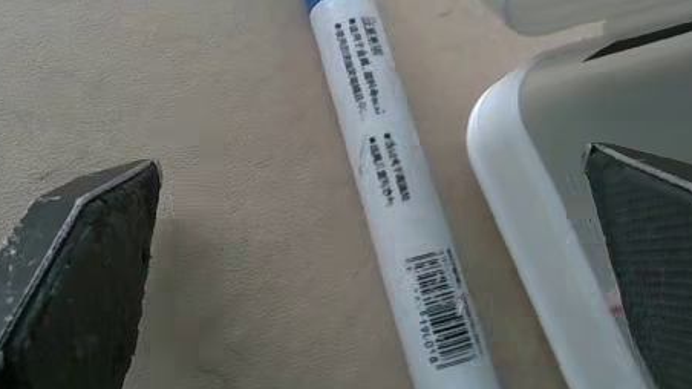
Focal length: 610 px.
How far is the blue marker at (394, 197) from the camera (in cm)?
11.0
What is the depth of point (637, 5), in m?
0.119
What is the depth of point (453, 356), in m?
0.096
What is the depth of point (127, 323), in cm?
8.0
